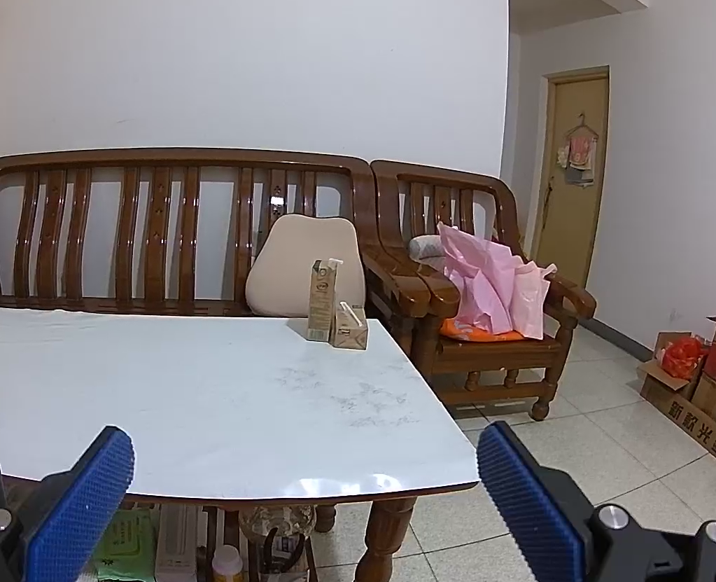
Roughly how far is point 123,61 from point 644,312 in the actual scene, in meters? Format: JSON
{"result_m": 3.06}
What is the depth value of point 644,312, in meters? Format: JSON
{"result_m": 2.28}
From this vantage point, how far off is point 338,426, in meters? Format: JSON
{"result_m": 0.49}
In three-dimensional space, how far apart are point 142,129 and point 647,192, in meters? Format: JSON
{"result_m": 2.80}
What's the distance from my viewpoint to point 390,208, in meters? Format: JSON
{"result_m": 1.66}
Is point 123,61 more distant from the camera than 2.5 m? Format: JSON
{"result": false}
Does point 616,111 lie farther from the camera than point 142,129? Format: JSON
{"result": true}
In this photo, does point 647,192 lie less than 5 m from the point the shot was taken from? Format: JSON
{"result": true}
